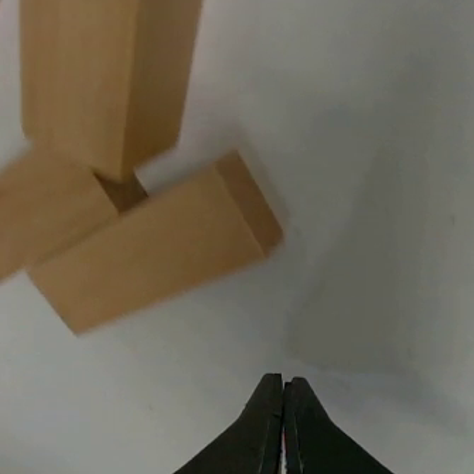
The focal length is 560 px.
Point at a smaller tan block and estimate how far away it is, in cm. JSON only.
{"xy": [45, 201], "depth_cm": 14.3}
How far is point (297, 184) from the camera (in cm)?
12.9
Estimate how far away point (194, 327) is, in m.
0.17
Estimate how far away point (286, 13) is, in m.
0.11
